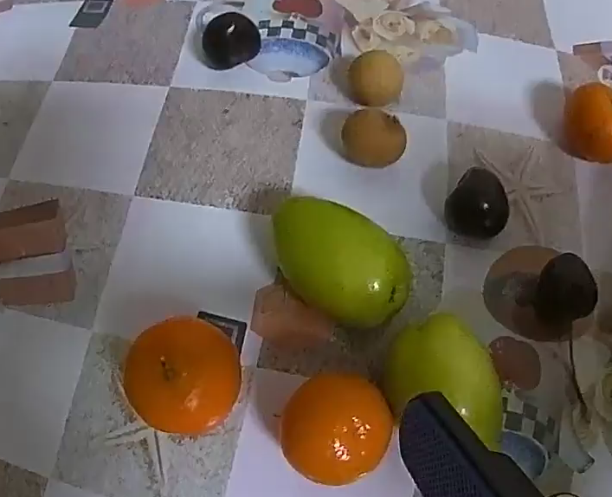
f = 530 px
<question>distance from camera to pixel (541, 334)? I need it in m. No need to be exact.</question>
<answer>0.20 metres</answer>
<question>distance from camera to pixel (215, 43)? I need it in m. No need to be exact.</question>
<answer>0.23 metres</answer>
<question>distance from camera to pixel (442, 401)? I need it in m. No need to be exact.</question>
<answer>0.10 metres</answer>
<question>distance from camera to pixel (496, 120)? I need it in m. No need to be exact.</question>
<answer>0.24 metres</answer>
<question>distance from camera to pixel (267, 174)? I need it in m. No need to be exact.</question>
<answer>0.22 metres</answer>
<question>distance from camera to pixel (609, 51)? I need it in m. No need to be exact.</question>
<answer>0.26 metres</answer>
